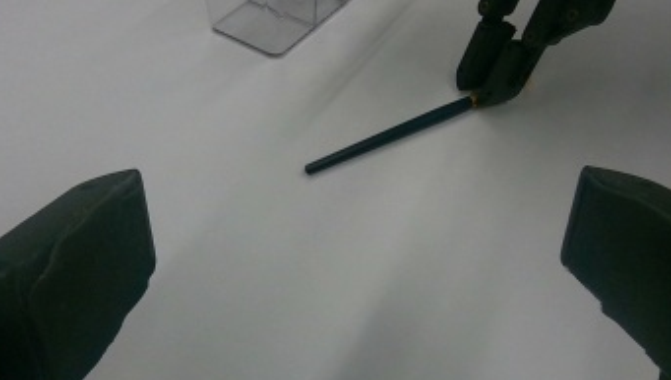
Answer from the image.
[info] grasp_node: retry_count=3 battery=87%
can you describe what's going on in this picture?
a dark, thin stick that looks like a pen or brush lies across a pale surface, with another black gripper at its upper right end. part of a clear plastic container shows at the top, and two dark gripper fingers come in from the left and right edges.

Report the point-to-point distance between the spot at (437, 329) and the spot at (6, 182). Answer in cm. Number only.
21.8

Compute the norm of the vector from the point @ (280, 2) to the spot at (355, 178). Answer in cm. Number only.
12.8

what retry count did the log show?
the log showed a retry count of 3.

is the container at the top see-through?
yes, it's clear

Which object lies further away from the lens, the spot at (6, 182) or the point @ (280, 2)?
point @ (280, 2)

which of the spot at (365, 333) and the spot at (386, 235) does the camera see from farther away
spot at (386, 235)

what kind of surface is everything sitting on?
it's a plain, whitish surface, probably a tabletop.

